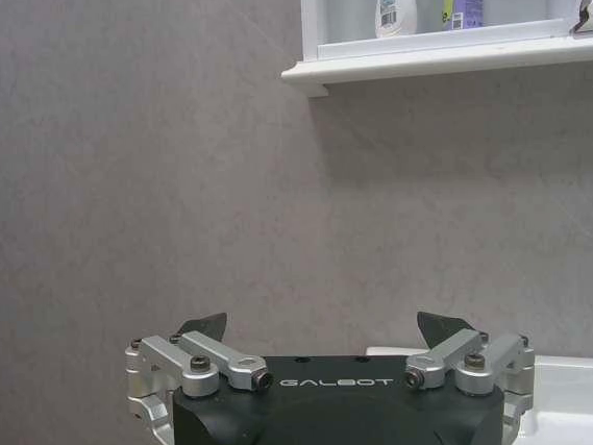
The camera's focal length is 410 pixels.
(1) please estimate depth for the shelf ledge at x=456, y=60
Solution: Around 41.2 centimetres
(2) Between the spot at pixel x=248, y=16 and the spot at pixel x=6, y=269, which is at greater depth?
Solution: The spot at pixel x=6, y=269
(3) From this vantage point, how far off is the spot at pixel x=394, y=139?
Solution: Around 55.6 centimetres
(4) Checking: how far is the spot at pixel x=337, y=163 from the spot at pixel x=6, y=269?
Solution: Around 64.3 centimetres
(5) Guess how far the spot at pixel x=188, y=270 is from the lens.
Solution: Around 66.6 centimetres
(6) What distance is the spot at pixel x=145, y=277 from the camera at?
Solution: Around 68.8 centimetres
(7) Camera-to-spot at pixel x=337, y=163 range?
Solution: Around 58.1 centimetres
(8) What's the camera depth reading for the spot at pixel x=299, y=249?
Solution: Around 61.4 centimetres
